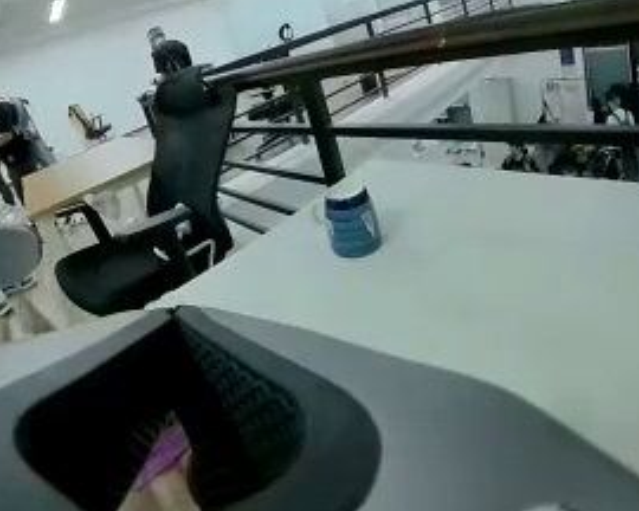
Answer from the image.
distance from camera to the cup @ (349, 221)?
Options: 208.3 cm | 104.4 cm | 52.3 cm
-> 52.3 cm
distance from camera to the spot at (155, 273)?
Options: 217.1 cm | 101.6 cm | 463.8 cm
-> 101.6 cm
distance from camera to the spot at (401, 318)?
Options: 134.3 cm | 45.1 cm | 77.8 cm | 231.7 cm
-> 45.1 cm
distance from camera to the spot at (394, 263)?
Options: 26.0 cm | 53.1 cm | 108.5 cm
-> 53.1 cm
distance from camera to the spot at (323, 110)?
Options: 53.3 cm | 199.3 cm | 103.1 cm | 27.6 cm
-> 103.1 cm
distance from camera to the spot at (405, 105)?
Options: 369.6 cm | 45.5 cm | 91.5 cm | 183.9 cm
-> 369.6 cm
